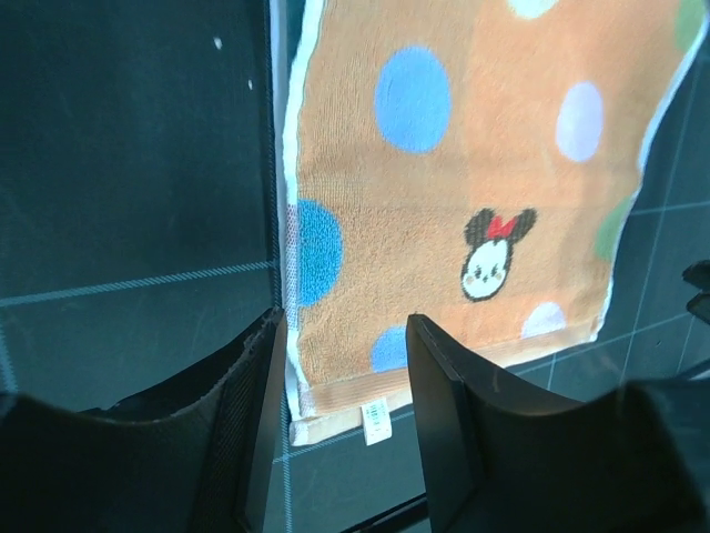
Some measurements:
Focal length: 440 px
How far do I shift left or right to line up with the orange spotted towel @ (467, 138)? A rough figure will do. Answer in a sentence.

Measured left/right from the fingertips, the orange spotted towel @ (467, 138) sits 0.06 meters to the right.

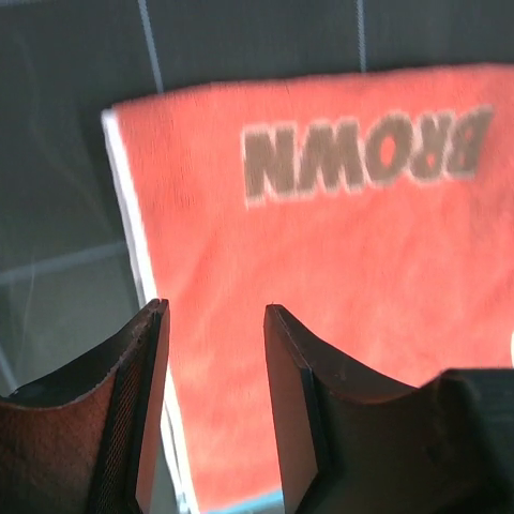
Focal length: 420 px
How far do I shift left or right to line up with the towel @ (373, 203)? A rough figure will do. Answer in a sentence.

Measured left/right from the fingertips, the towel @ (373, 203) sits 0.08 meters to the right.

